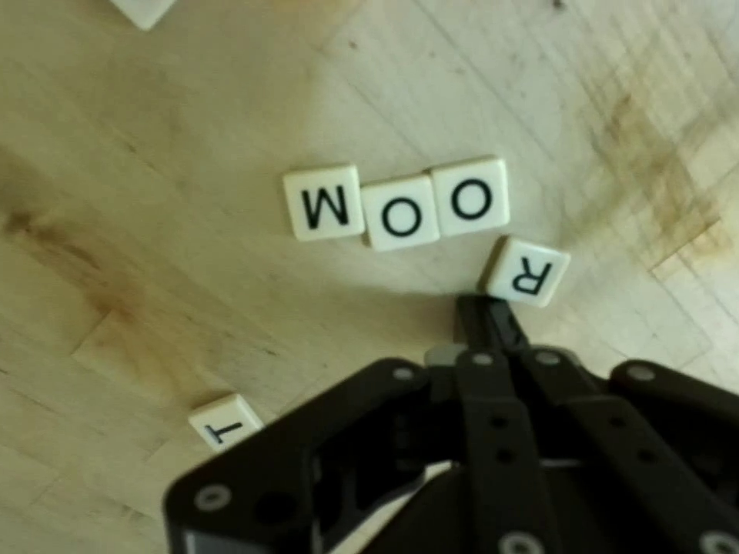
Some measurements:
Relative to the camera, is pixel column 601, row 325 nearer than pixel column 285, row 110? Answer yes or no.

No

Between pixel column 352, row 261 and pixel column 88, row 266, how far is it? (Unit: cm) Round it. Answer in a sentence.

Pixel column 88, row 266 and pixel column 352, row 261 sit about 7 cm from each other.

what depth is pixel column 352, row 261 at
(Unit: cm) Round it. Answer in a sentence.

The camera sees pixel column 352, row 261 at a depth of 16 cm.

ok so pixel column 231, row 521 and pixel column 116, row 265, which one is further away from the camera in this shot
Answer in a sentence.

Of pixel column 231, row 521 and pixel column 116, row 265, the camera is farther from pixel column 116, row 265.

Checking: how far is pixel column 451, row 348 from my camera right now? (Unit: cm) Round it. Answer in a sentence.

The range from the camera to pixel column 451, row 348 is 15 cm.

